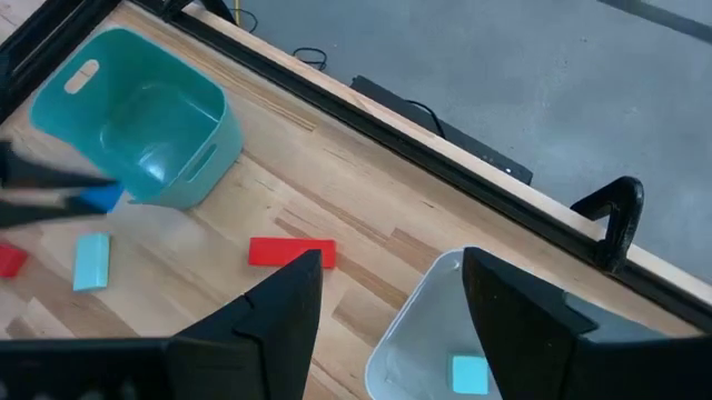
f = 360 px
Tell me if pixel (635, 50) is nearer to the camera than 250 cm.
yes

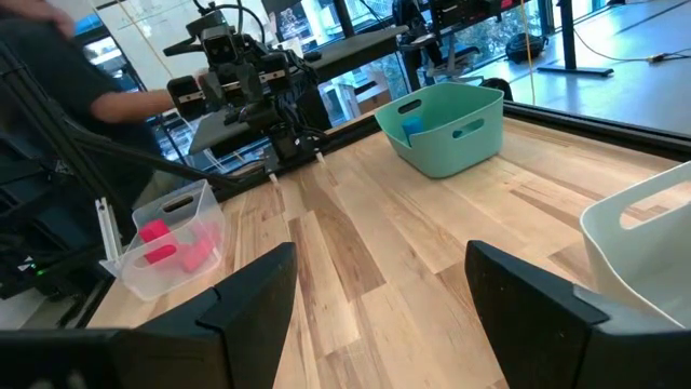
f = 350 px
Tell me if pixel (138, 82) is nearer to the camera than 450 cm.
yes

